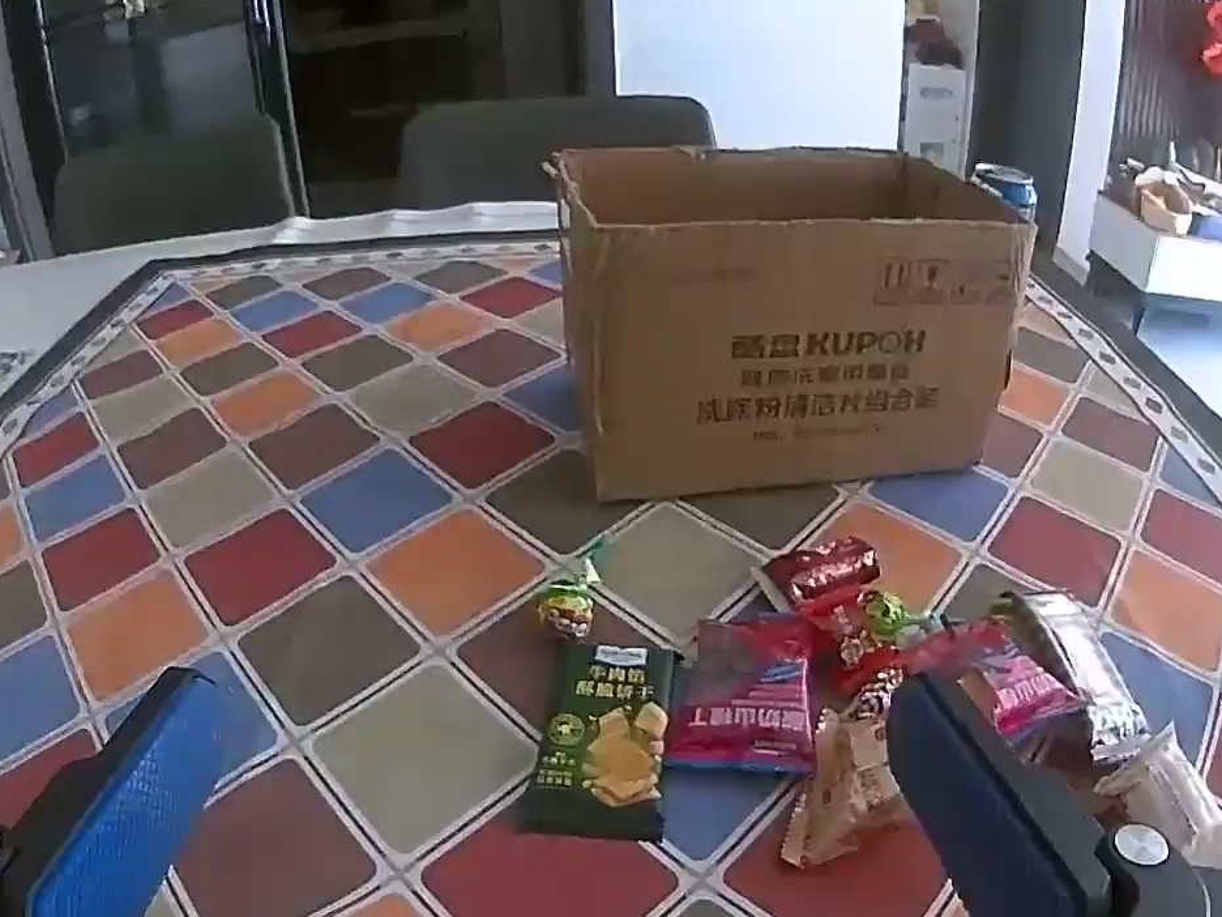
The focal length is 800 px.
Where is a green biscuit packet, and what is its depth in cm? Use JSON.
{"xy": [605, 729], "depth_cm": 29.0}
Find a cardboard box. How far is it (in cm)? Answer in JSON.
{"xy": [786, 316], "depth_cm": 35.6}
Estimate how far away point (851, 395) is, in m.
0.38
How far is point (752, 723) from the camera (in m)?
0.28
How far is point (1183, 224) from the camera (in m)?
1.80
